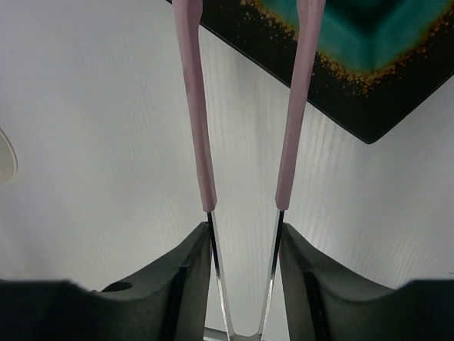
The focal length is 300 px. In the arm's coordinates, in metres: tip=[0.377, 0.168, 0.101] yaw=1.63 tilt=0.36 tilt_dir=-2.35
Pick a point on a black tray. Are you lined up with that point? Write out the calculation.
Black tray: pixel (361, 85)
Spot straight below the gripper: (276, 146)
Gap right in the picture ≈ 0.049 m
Gap up in the picture ≈ 0.052 m
Picture right, in the arm's axes = (cos(yaw), sin(yaw)) = (cos(1.63), sin(1.63)) = (-0.059, 0.998)
Picture up, in the arm's axes = (-sin(yaw), cos(yaw)) = (-0.998, -0.059)
Move = gap right × picture right + gap up × picture up = 0.049 × (-0.059, 0.998) + 0.052 × (-0.998, -0.059) = (-0.055, 0.046) m
Target = tip + move = (0.377, 0.168) + (-0.055, 0.046) = (0.322, 0.214) m
Length of the move = √((-0.055)² + 0.046²) = 0.072 m
Lined up (within 0.02 m)? 0.072 ≥ 0.02, so no
